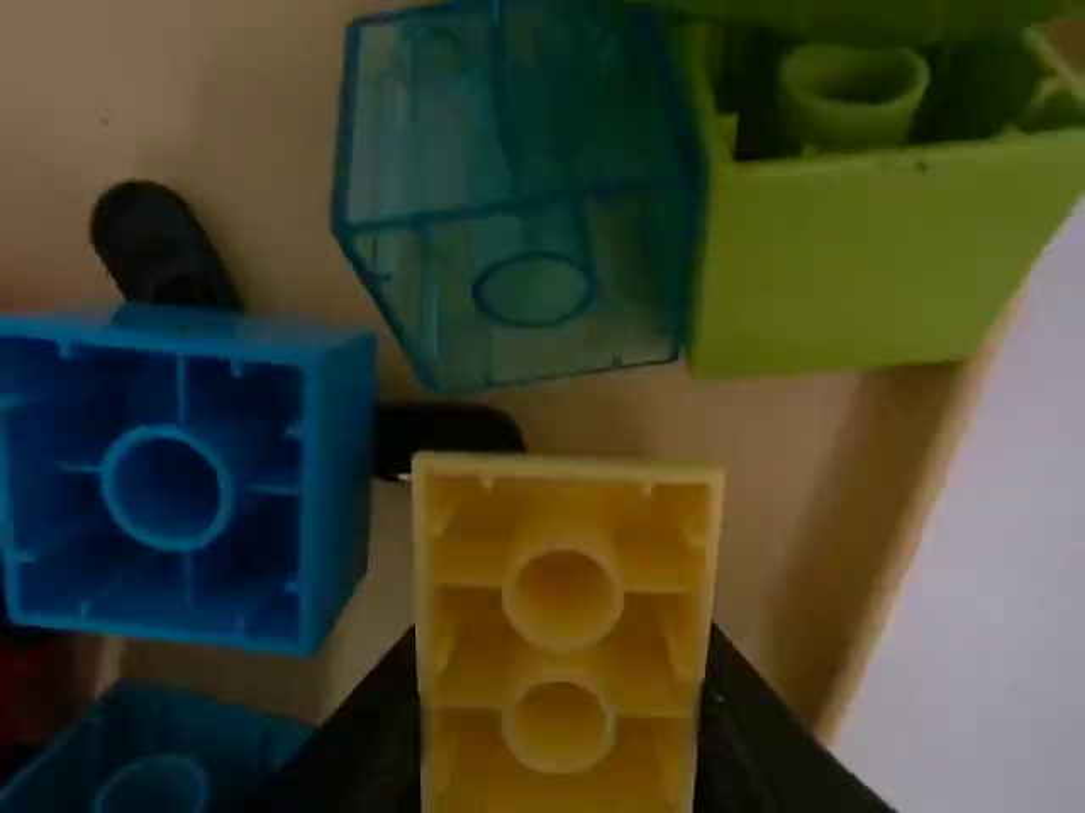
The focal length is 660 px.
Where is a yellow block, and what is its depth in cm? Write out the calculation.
Location: (563, 651)
Endpoints: (417, 632), (709, 632)
Apparent size = 709 − 417 = 292 px
Actual size ≈ 3.2 cm
Depth = focal length × actual size ÷ apparent size = 660 × 3.2 ÷ 292 = 7.2 cm
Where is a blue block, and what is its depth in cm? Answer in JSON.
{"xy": [178, 483], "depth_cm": 7.2}
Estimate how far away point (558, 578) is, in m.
0.07
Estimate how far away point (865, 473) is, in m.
0.09
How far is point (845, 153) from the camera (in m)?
0.06
